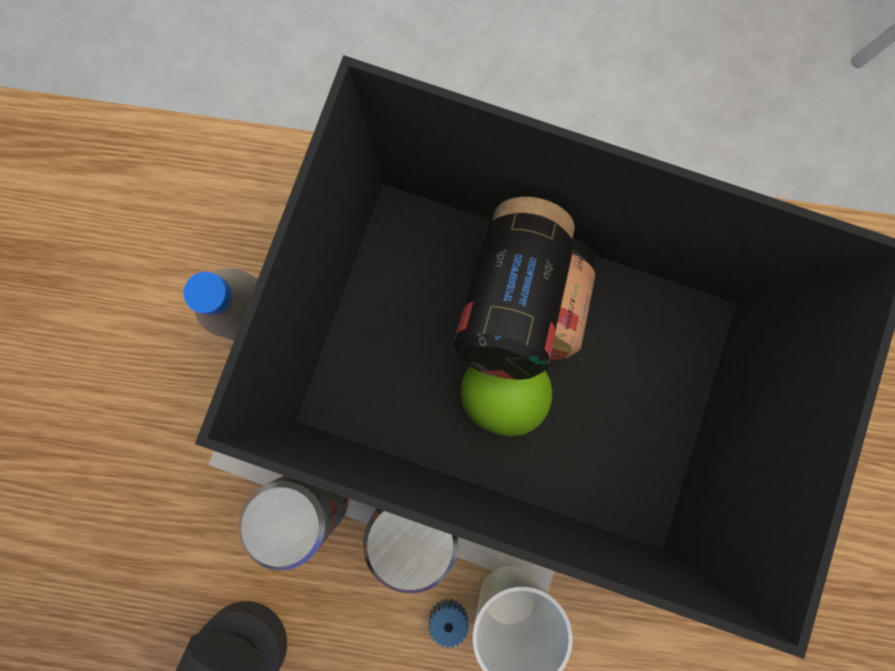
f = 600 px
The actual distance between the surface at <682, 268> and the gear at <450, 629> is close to 390 millimeters.
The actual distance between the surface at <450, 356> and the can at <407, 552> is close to 194 millimeters.
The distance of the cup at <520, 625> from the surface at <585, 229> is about 366 millimeters.
